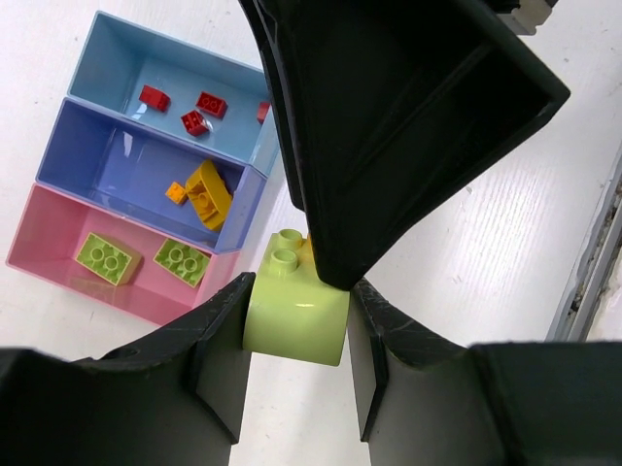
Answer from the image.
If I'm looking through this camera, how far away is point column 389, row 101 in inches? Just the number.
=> 3.6
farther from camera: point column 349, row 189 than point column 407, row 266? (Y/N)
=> N.
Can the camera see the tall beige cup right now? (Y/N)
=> N.
